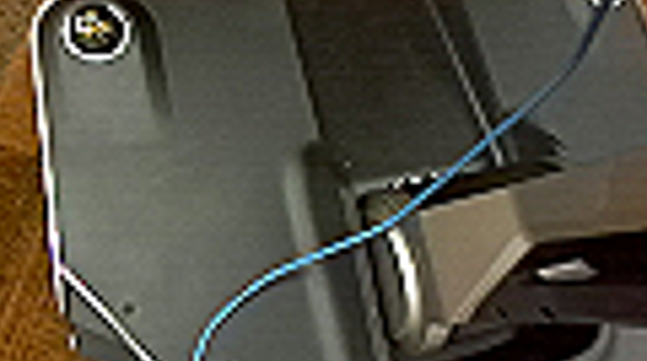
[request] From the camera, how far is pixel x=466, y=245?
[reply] 309mm.
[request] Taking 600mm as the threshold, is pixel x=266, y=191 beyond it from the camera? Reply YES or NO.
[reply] NO.
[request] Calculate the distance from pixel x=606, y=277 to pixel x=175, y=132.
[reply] 320mm.
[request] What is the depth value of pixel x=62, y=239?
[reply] 367mm.
